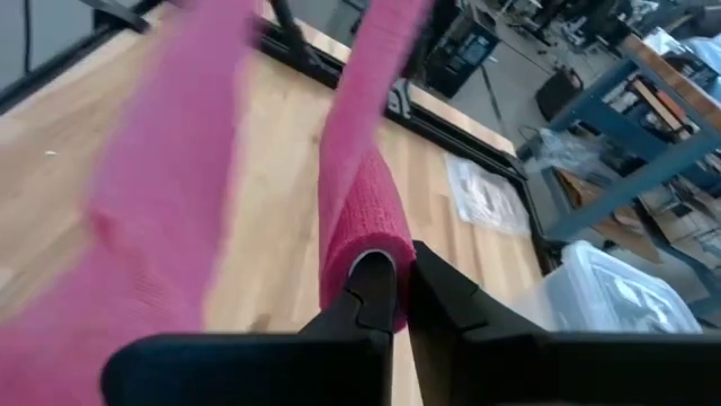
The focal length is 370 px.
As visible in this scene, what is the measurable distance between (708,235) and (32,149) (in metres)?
2.918

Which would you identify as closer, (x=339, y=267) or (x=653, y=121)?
(x=339, y=267)

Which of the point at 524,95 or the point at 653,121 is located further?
the point at 524,95

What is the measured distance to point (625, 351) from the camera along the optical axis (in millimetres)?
34

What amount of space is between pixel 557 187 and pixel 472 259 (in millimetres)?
1375

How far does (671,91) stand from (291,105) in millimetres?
1548

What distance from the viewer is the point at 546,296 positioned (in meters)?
0.408

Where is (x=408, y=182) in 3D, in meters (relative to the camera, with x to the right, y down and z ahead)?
(0.078, -0.030, 0.586)

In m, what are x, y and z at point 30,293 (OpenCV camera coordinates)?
(-0.240, 0.068, 0.265)

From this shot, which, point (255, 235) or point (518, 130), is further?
point (518, 130)

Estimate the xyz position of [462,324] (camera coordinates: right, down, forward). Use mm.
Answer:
(17, 20, 61)

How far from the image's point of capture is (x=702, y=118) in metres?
1.233

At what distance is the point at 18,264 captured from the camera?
0.271 metres

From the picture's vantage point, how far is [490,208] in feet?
2.153

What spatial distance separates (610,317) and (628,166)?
2204 mm

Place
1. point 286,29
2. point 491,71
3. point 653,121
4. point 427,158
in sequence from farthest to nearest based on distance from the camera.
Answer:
point 491,71
point 653,121
point 427,158
point 286,29

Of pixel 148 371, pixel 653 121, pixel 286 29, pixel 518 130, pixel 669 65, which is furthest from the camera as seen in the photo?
pixel 518 130

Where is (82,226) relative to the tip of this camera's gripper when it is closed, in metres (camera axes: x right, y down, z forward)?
(-0.247, 0.003, 0.200)

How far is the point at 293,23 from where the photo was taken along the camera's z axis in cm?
58.3

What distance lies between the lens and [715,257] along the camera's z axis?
2025 mm

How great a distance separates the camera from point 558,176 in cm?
171.4

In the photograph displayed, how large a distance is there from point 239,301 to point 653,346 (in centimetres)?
34.3

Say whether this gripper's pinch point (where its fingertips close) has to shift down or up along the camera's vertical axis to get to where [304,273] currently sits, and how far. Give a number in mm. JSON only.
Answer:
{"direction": "down", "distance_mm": 59}

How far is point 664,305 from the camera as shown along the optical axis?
41.5cm

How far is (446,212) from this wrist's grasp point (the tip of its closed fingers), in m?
0.496

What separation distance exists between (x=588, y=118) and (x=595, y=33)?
3.872 m

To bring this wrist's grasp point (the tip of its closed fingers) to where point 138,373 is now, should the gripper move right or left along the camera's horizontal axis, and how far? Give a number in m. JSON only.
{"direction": "left", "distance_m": 0.032}
